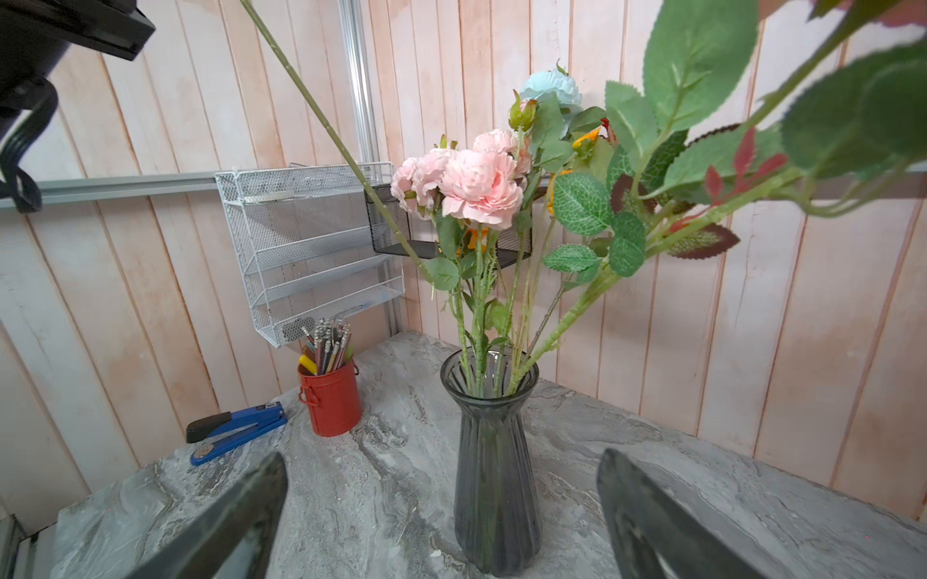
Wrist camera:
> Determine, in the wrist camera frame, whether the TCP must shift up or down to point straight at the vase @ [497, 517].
down
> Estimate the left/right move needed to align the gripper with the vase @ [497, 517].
0.053 m to the right
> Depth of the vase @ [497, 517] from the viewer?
roughly 0.337 m
